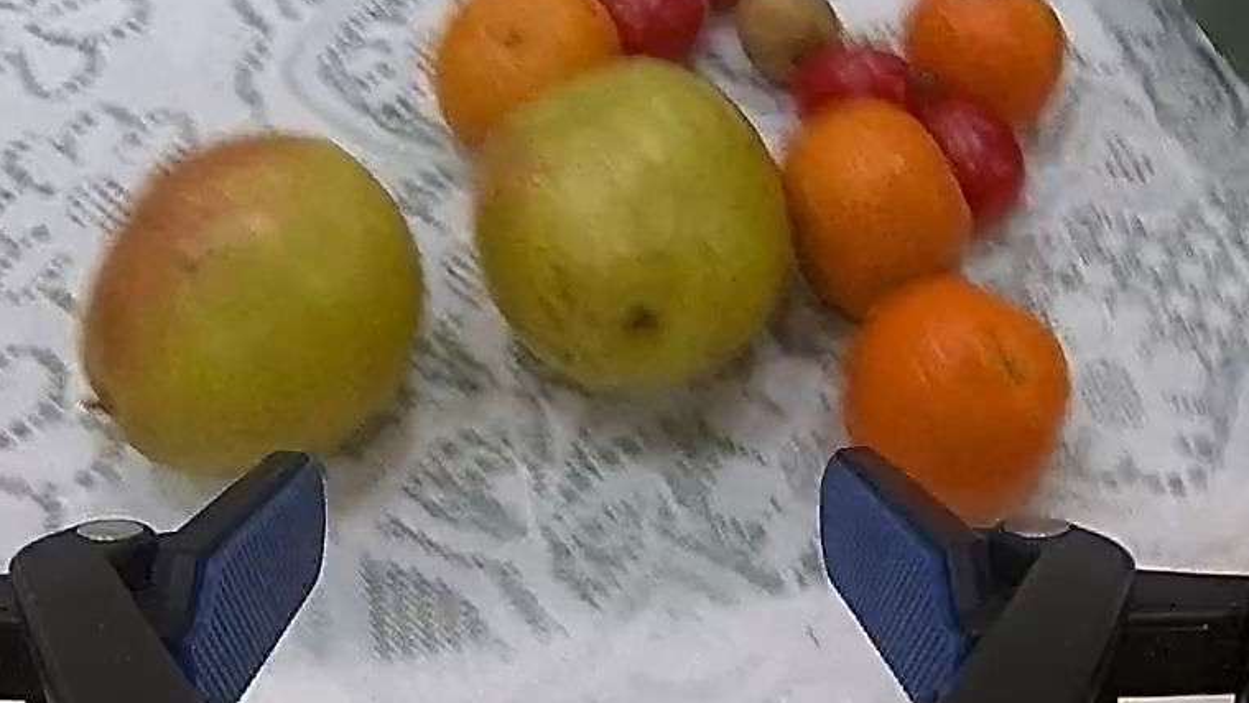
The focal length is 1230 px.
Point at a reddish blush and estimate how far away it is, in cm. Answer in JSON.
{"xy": [252, 298], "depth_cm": 21.2}
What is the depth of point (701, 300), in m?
0.227
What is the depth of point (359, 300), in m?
0.222
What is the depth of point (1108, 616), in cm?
8.4
